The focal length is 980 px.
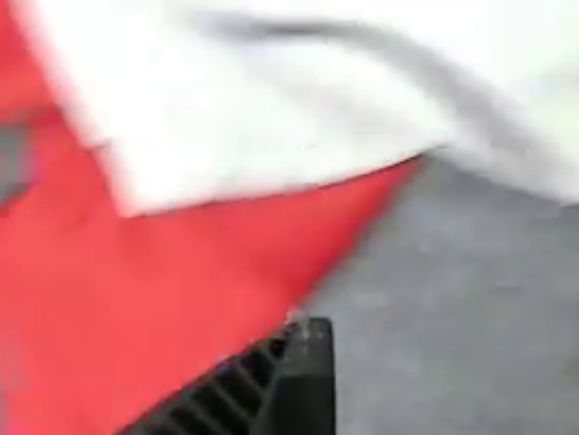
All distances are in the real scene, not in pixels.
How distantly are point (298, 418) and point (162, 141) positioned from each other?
131 millimetres

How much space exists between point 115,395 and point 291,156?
74 mm

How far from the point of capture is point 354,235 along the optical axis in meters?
0.236

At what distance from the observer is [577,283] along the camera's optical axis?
243 millimetres

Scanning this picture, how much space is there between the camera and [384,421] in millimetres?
258

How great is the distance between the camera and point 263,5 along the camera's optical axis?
0.225 meters

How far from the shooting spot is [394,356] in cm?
25.2

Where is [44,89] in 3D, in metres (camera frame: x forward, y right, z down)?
(0.231, -0.057, -0.030)

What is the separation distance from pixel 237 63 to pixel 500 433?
119 millimetres

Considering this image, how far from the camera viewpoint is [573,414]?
25.5cm

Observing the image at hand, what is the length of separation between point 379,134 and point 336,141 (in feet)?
0.034

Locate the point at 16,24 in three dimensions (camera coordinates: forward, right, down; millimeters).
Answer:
(227, -62, -44)

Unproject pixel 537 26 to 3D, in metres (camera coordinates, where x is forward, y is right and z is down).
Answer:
(0.223, 0.058, -0.044)

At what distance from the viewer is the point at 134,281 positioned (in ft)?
0.789

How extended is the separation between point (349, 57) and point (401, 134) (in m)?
0.022

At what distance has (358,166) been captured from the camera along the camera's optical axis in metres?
0.236

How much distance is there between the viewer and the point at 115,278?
0.241 m
